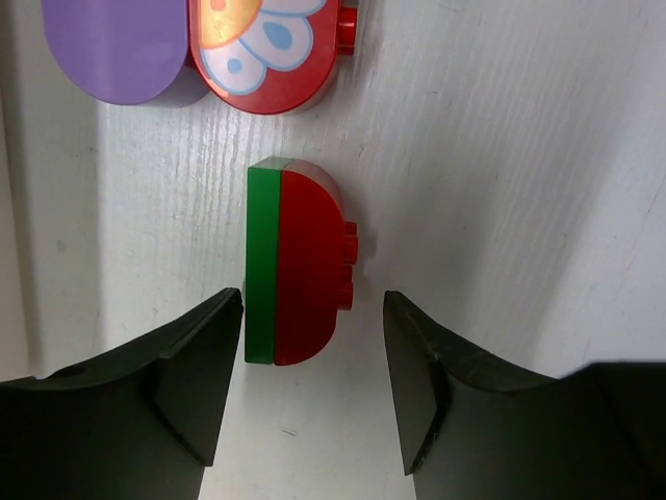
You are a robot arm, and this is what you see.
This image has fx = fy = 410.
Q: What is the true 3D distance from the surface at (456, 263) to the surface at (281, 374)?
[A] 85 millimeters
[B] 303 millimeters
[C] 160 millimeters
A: [A] 85 millimeters
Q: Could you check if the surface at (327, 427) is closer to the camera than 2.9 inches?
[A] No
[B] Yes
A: [A] No
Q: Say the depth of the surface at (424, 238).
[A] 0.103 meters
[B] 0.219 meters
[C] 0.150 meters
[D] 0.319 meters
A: [C] 0.150 meters
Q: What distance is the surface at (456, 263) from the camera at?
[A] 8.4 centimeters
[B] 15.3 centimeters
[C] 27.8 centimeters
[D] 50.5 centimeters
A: [B] 15.3 centimeters
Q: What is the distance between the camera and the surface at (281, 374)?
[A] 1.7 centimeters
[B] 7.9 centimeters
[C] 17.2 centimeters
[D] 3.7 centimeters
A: [C] 17.2 centimeters
